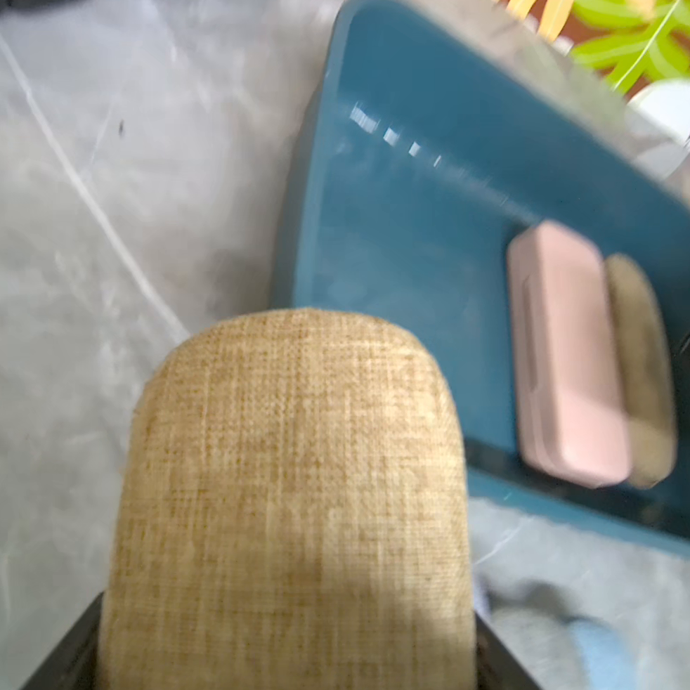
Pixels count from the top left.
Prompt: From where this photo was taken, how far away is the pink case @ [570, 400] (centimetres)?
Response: roughly 29.1 centimetres

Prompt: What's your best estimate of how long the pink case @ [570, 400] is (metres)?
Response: roughly 0.168 metres

